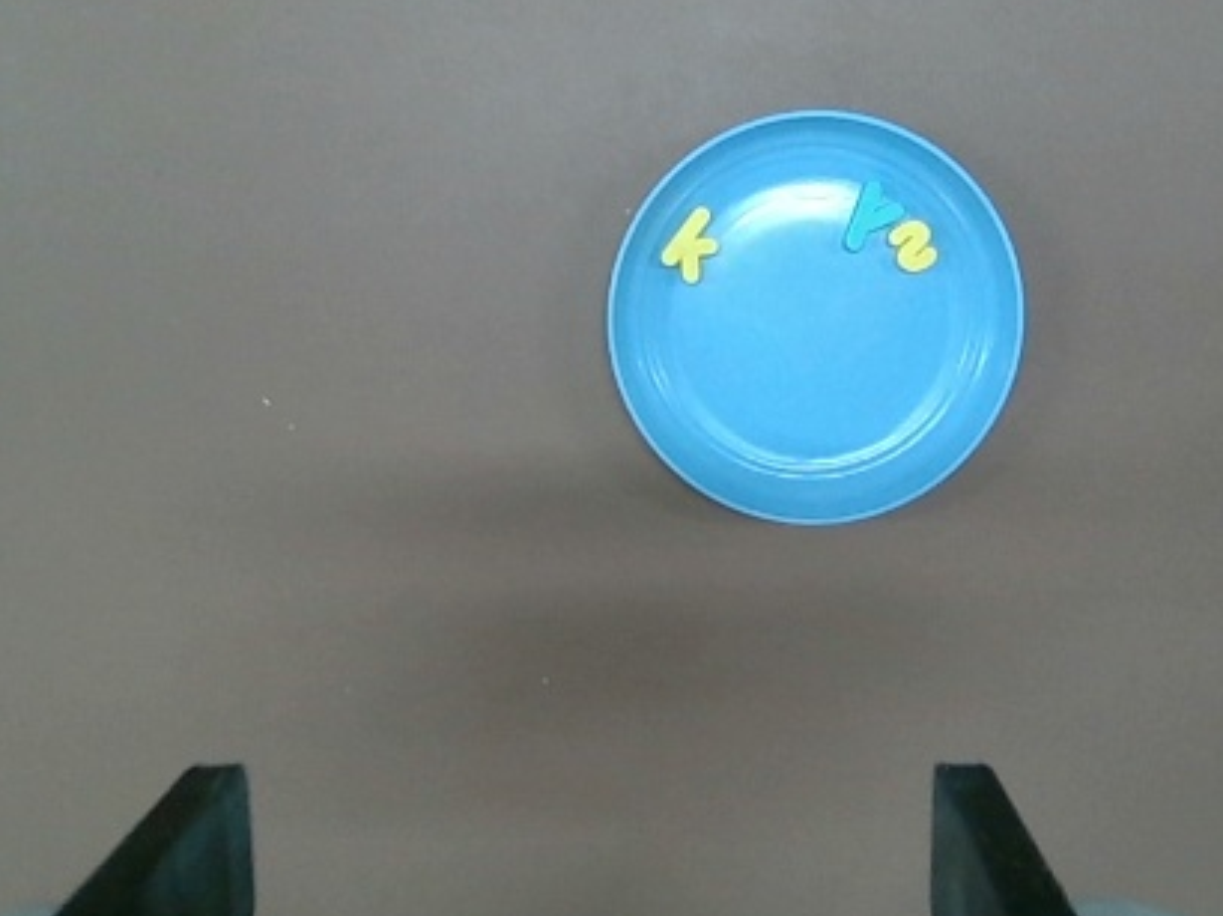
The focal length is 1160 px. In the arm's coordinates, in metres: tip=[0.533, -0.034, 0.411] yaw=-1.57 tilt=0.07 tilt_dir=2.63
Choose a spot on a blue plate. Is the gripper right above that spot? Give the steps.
Blue plate: pixel (815, 302)
Spot straight below the gripper: (676, 356)
Offset right in the picture ≈ 0.068 m
Offset up in the picture ≈ 0.025 m
Picture right, in the arm's axes = (cos(yaw), sin(yaw)) = (cos(-1.57), sin(-1.57)) = (0.001, -1.000)
Picture up, in the arm's axes = (-sin(yaw), cos(yaw)) = (1.000, 0.001)
Move = offset right × picture right + offset up × picture up = 0.068 × (0.001, -1.000) + 0.025 × (1.000, 0.001) = (0.025, -0.068) m
Target = tip + move = (0.533, -0.034) + (0.025, -0.068) = (0.558, -0.102) m
Length of the move = √(0.025² + (-0.068)²) = 0.072 m
Lined up (within 0.02 m)? 0.072 ≥ 0.02, so no
